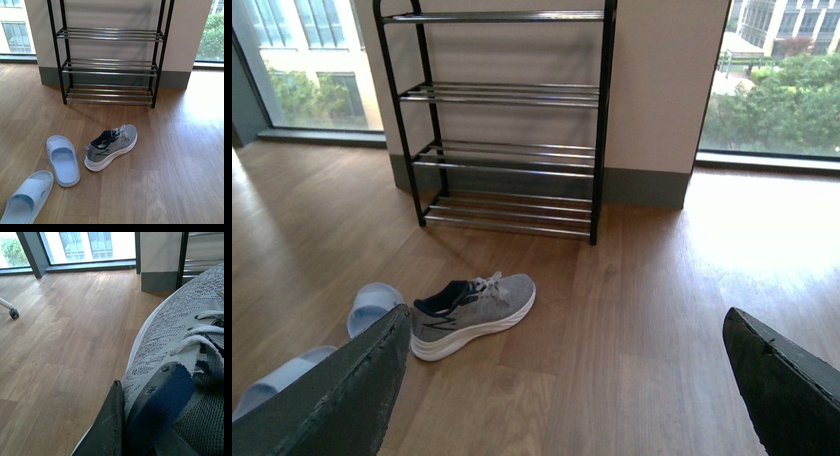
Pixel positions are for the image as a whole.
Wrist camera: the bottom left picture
Depth estimate for pixel (x=139, y=361), please.
[A] 10.8 cm [B] 6.9 cm
A
Along the viewing direction, how far away is pixel (x=97, y=394)?
[A] 40.1 cm [B] 65.3 cm [C] 15.1 cm [D] 24.6 cm
B
Tell me how far into the scene the brown wooden floor at (x=49, y=353) sits, measured from the camera.
[A] 84.7 cm [B] 175.0 cm
A
Could you estimate how far pixel (x=41, y=376) is from the camera?
[A] 20.3 cm [B] 146.0 cm [C] 75.6 cm [D] 39.2 cm
C
